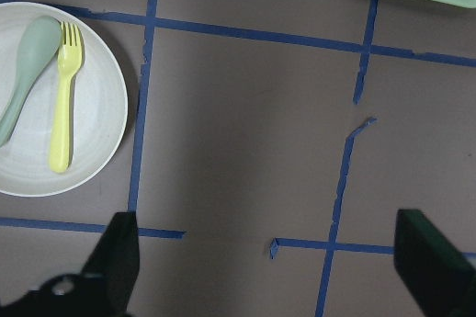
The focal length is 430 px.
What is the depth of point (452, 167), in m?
0.516
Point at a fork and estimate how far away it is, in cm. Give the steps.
Position in the image: (71, 57)
Edges: (59, 172), (73, 24)
Size in the image = √((73 − 59)² + (172 − 24)²) = 149 px
Real size ≈ 15.9 cm
Distance from the camera = focal length × real size / size in the image = 430 × 15.9 / 149 = 45.9 cm
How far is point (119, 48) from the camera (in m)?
0.458
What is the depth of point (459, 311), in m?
0.090
